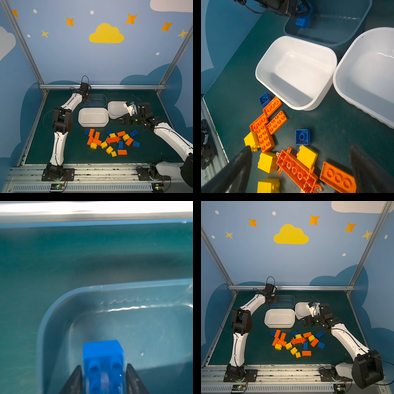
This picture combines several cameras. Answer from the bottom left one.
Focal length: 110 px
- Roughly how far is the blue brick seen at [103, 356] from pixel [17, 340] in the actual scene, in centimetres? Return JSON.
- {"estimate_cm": 15.2}
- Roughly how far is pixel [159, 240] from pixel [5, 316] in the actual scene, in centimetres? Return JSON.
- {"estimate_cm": 28.0}
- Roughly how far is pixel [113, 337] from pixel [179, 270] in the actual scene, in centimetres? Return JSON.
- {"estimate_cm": 15.6}
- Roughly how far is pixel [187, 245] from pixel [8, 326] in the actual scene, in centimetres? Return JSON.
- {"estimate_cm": 32.2}
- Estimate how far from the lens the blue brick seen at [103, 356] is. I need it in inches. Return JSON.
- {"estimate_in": 2.9}
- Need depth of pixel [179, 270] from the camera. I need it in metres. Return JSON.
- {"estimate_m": 0.182}
